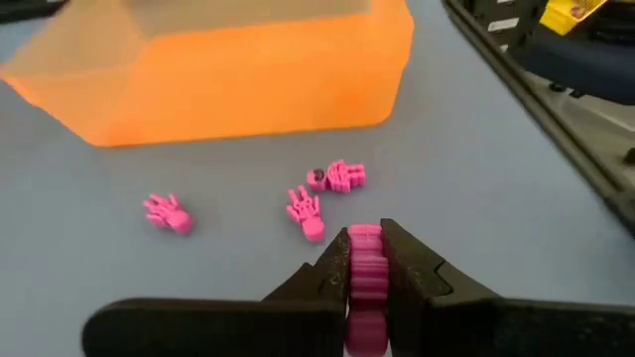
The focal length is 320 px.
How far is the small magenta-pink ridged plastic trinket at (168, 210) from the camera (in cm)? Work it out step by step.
True span ≈ 2.0 cm
Opposite edges: (163, 227), (174, 194)
Apparent span = √((174 − 163)² + (227 − 194)²) = 35 px
Depth = focal length × true span / apparent span = 320 × 2.0 / 35 = 18.3 cm
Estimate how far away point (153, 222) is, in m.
0.19
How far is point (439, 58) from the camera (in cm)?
27.1
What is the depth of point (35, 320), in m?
0.17
